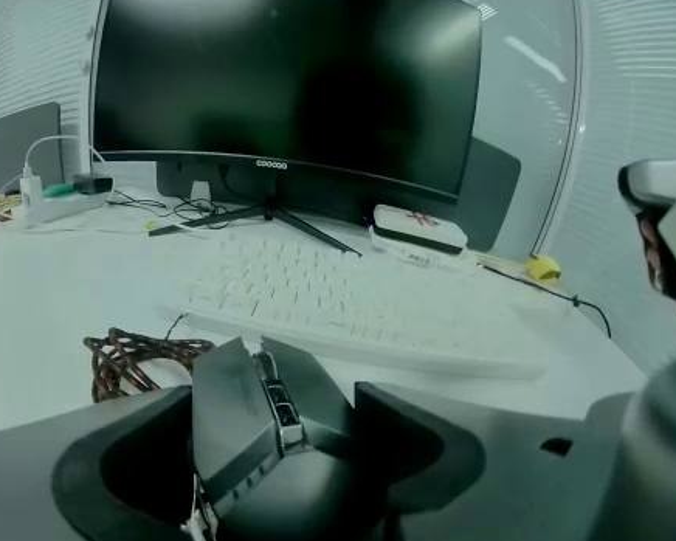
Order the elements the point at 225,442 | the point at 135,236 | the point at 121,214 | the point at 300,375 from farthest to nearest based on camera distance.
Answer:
1. the point at 121,214
2. the point at 135,236
3. the point at 300,375
4. the point at 225,442

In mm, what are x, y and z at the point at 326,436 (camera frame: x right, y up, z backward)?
(-1, -59, -74)

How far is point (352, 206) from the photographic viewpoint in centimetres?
47.0

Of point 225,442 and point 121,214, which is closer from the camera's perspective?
point 225,442

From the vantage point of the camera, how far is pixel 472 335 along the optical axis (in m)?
0.200

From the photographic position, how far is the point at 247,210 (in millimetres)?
373

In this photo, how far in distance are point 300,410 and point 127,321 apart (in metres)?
0.158

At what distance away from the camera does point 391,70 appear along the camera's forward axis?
290mm

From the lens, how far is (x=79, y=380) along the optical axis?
0.256 feet

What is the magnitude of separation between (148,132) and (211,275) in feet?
0.931

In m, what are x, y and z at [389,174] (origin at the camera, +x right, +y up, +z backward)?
(0.083, 0.146, -0.355)

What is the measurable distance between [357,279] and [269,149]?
228 millimetres

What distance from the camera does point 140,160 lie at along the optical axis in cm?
25.5

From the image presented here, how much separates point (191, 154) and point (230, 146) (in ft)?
0.197

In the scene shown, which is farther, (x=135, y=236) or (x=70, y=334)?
(x=135, y=236)

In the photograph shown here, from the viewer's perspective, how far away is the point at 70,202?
24.4cm

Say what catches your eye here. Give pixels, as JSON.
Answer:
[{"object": "computer mouse", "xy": [290, 503]}]

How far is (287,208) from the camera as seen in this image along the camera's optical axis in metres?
0.454
